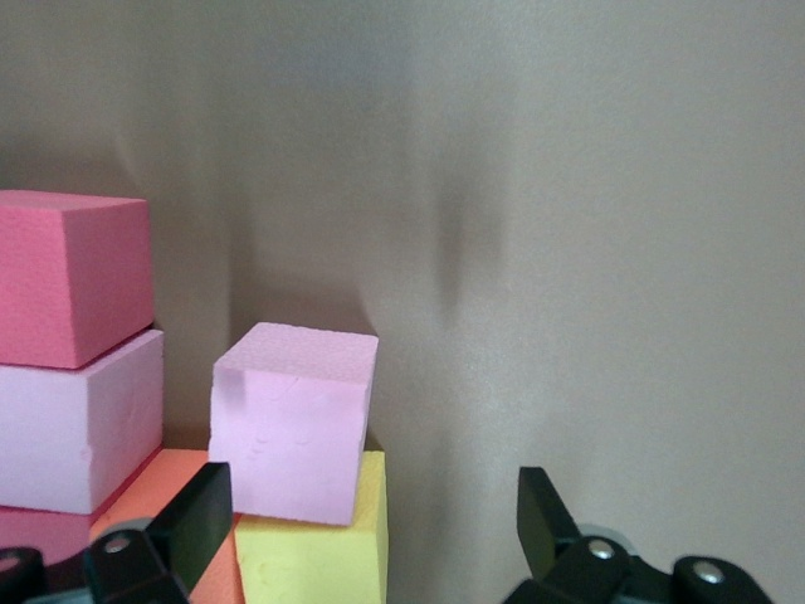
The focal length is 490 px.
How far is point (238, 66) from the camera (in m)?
0.206
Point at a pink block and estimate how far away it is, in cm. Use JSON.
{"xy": [77, 290], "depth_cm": 17.5}
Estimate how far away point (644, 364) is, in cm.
23.9
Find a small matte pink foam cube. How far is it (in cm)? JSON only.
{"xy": [292, 386], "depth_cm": 16.7}
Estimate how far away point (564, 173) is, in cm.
21.6
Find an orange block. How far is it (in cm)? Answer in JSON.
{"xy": [174, 466], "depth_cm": 23.9}
